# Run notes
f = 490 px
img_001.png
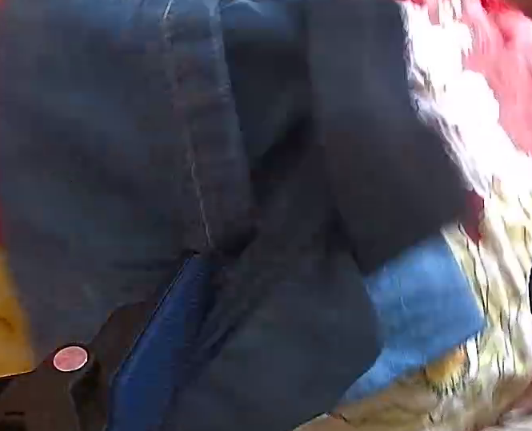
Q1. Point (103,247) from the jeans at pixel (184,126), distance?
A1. roughly 4 centimeters

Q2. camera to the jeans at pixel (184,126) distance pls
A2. roughly 13 centimeters

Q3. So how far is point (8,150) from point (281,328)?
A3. roughly 9 centimeters

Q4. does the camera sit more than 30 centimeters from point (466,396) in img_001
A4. nope

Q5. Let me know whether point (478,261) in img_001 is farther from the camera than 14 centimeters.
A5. yep

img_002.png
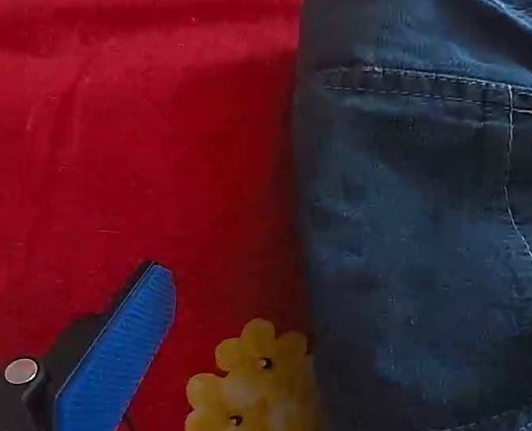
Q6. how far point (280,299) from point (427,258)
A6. roughly 4 centimeters

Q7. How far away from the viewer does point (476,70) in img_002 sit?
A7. roughly 12 centimeters

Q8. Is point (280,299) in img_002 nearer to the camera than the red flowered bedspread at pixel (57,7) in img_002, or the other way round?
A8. point (280,299) in img_002

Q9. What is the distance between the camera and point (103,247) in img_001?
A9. roughly 13 centimeters

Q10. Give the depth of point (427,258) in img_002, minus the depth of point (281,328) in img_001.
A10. -2 centimeters

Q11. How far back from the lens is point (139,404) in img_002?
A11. roughly 12 centimeters

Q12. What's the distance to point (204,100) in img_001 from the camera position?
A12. roughly 13 centimeters

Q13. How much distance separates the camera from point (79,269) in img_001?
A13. roughly 13 centimeters

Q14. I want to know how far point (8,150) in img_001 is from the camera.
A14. roughly 13 centimeters

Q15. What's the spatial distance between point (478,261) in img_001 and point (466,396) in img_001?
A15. roughly 8 centimeters

